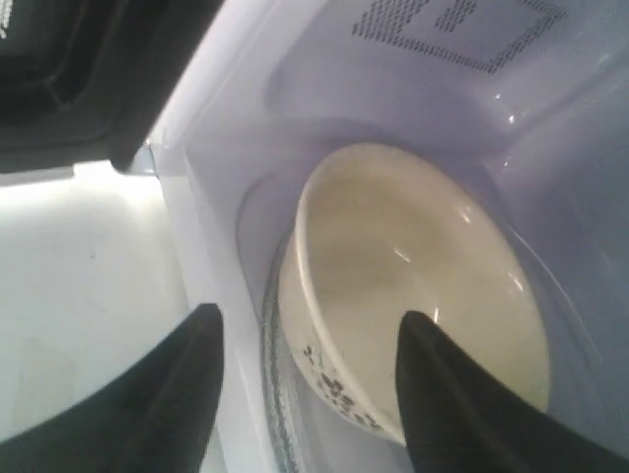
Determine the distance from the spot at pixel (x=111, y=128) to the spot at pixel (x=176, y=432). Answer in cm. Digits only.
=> 15.7
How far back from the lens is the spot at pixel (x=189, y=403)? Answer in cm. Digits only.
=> 9.1
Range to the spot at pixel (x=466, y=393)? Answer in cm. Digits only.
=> 8.3
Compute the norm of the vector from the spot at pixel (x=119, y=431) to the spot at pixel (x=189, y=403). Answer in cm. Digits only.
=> 2.4
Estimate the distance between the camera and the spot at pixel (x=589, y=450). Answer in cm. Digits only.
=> 6.8
